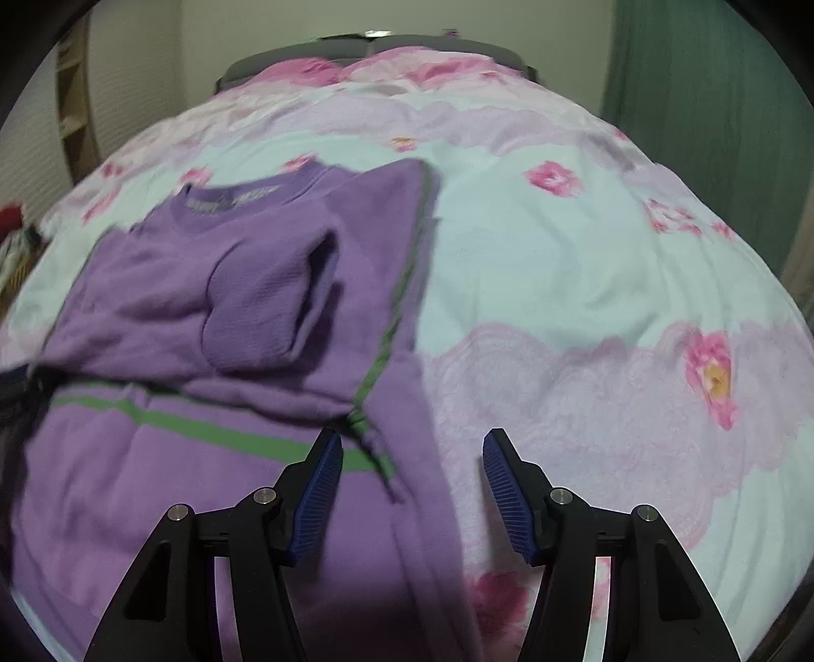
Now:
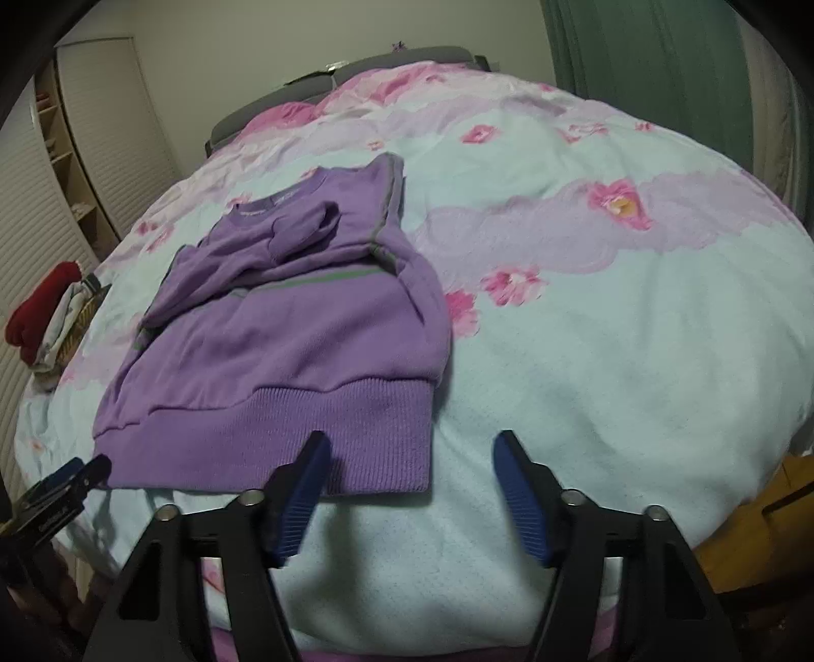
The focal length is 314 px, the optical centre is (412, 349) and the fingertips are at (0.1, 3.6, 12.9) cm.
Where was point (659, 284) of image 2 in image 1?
[727, 555]
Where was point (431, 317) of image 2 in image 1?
out of view
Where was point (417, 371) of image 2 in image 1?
out of view
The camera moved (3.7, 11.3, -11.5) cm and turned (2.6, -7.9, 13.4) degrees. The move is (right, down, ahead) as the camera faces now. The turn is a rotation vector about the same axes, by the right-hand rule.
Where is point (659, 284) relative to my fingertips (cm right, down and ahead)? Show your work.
In image 1: (727, 555)
Lens distortion: too large to triangulate
Depth by eye: about 15.3 cm
Right of the camera: about 16.0 cm
Down from the camera: about -4.2 cm
Offset = (right, down, depth) - fingertips = (16.0, -4.2, 15.3) - (0.1, 3.6, 12.9) = (15.9, -7.8, 2.4) cm
Between the fingers? no
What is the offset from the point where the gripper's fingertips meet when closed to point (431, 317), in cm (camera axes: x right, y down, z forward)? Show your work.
In image 1: out of view, so can't triangulate
Depth by eye: about 15.9 cm
Right of the camera = (x - centre x) * depth / focal length = (431 - 412) * 15.9 / 314 = 1.0 cm
Down from the camera = (y - centre y) * depth / focal length = (317 - 349) * 15.9 / 314 = -1.6 cm
Offset = (right, down, depth) - fingertips = (1.0, -1.6, 15.9) - (0.1, 3.6, 12.9) = (0.9, -5.2, 3.0) cm
Between the fingers? no
